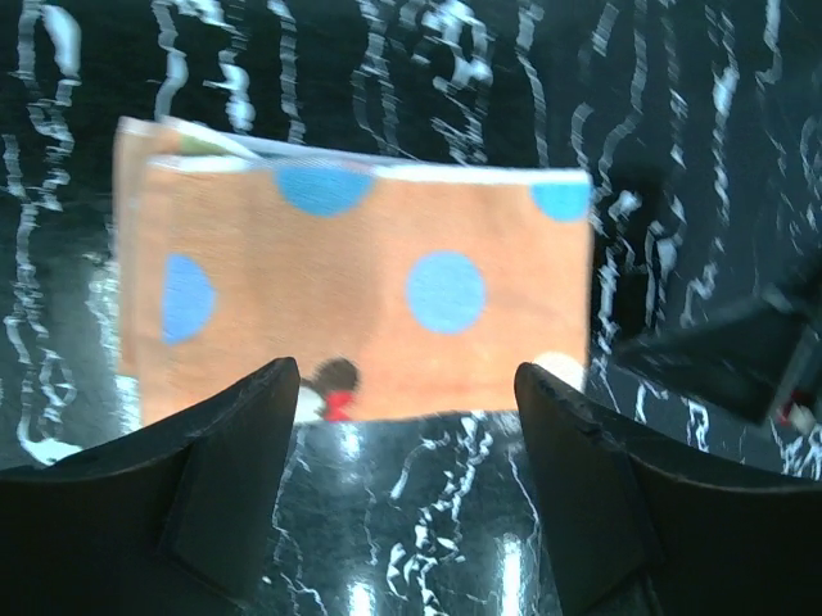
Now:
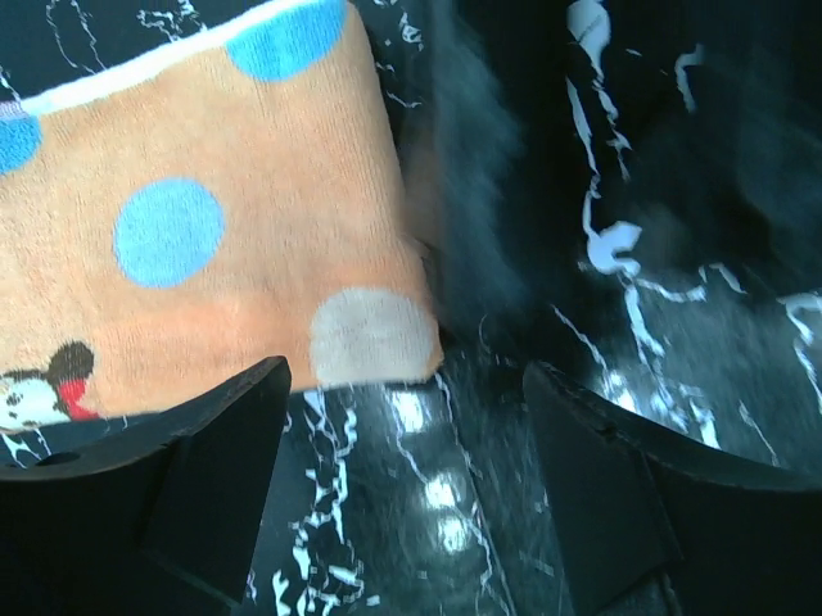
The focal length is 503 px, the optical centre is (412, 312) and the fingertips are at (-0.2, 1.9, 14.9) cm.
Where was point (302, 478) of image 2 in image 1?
[440, 476]
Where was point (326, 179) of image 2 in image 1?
[560, 285]
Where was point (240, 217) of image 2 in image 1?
[498, 294]
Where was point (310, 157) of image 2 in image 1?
[554, 270]
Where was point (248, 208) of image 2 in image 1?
[505, 290]
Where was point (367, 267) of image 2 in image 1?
[565, 344]
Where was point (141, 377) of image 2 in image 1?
[397, 394]
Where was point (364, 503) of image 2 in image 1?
[477, 495]
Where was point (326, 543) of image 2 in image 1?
[442, 521]
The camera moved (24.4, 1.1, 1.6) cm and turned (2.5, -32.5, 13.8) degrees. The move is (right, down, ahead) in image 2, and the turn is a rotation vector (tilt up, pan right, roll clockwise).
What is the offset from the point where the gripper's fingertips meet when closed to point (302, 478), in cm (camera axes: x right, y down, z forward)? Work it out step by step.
Match in image 1: (440, 476)
Lens distortion: small
With the camera's turn undone = (440, 476) rotated by (-2.5, 32.5, -13.8) degrees = (833, 492)
Parallax in x = 833 - 302 = 531 px
Pixels from centre = 833 - 412 = 421 px
Depth = (focal length * move right - pixels from centre * move ahead) / parallax = (503 * 24.4 - 421 * 1.6) / 531 = (12273.2 - 673.6) / 531 = 11599.6 / 531 = 21.8 cm
Right of the camera = (x - centre x) * depth / focal length = (302 - 412) * 21.8 / 503 = -4.8 cm
Down from the camera = (y - centre y) * depth / focal length = (478 - 312) * 21.8 / 503 = 7.2 cm
Offset = (right, down, depth) - fingertips = (-4.8, 7.2, 21.8) - (-0.2, 1.9, 14.9) = (-4.6, 5.3, 6.9) cm
Between the fingers? no
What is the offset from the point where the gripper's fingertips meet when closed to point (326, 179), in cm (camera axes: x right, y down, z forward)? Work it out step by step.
Match in image 1: (560, 285)
Lens distortion: small
With the camera's turn undone = (560, 285) rotated by (-2.5, 32.5, -13.8) degrees = (967, 205)
Parallax in x = 967 - 326 = 641 px
Pixels from centre = 967 - 412 = 555 px
Depth = (focal length * move right - pixels from centre * move ahead) / parallax = (503 * 24.4 - 555 * 1.6) / 641 = (12273.2 - 888) / 641 = 11385.2 / 641 = 17.8 cm
Right of the camera = (x - centre x) * depth / focal length = (326 - 412) * 17.8 / 503 = -3.0 cm
Down from the camera = (y - centre y) * depth / focal length = (179 - 312) * 17.8 / 503 = -4.7 cm
Offset = (right, down, depth) - fingertips = (-3.0, -4.7, 17.8) - (-0.2, 1.9, 14.9) = (-2.8, -6.6, 2.9) cm
Between the fingers? no
